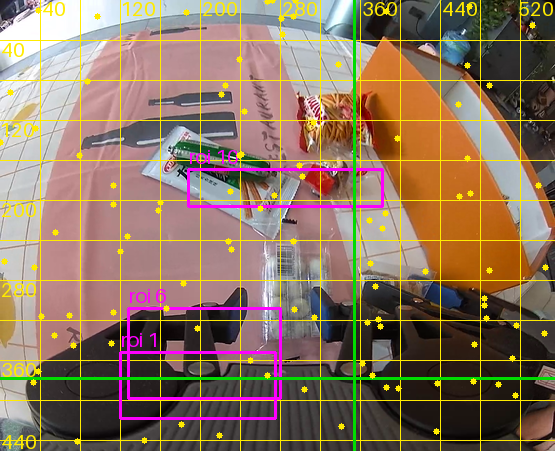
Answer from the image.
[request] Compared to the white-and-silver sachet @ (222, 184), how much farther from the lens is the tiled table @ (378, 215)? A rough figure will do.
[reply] 4 cm
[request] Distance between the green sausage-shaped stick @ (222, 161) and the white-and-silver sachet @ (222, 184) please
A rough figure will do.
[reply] 2 cm
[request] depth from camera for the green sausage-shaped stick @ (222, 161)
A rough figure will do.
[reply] 20 cm
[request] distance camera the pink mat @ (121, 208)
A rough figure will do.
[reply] 20 cm
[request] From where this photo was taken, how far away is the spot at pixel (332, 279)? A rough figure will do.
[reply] 22 cm
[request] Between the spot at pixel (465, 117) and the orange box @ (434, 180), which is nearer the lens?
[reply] the orange box @ (434, 180)
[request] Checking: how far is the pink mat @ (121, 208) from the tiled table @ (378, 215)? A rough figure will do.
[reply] 25 cm
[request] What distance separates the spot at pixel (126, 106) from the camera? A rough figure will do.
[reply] 24 cm
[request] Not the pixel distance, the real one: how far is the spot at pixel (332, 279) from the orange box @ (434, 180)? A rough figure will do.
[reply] 14 cm
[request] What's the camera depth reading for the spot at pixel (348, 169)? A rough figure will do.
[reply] 23 cm
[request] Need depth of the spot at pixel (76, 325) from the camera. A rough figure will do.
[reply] 15 cm
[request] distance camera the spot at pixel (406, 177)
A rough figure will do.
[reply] 26 cm
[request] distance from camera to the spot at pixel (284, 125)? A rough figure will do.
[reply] 27 cm
